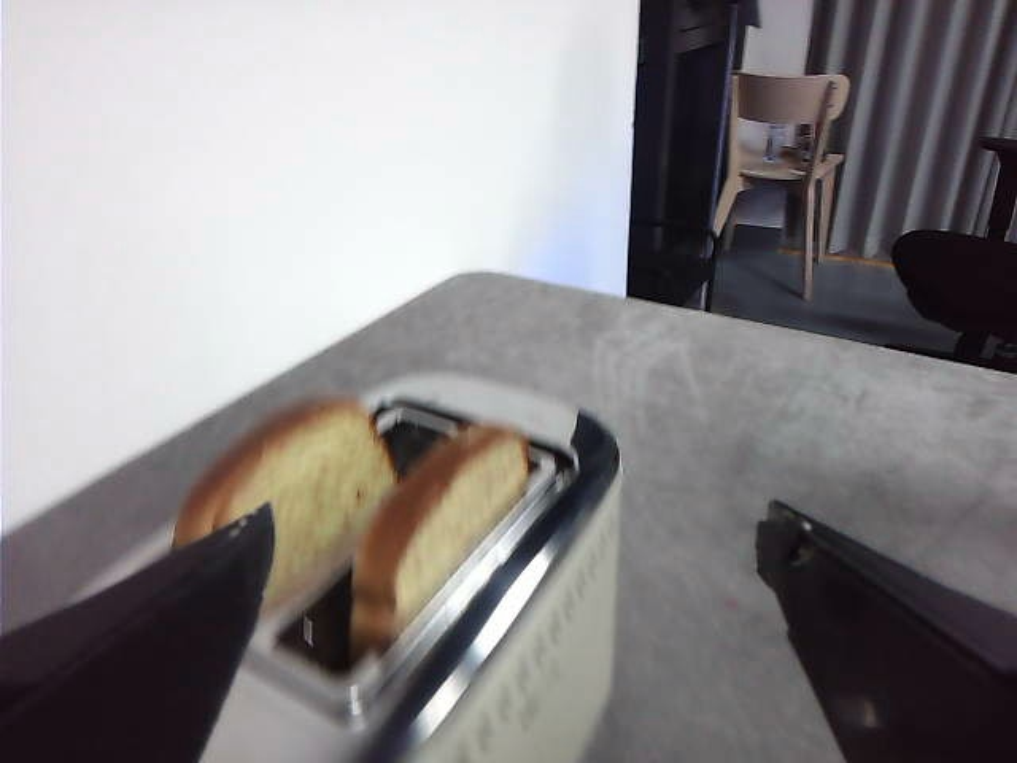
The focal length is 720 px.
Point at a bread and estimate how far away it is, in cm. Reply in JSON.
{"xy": [315, 461], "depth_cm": 31.2}
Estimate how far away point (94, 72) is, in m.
0.561
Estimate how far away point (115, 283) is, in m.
0.618
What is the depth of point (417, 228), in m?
0.965
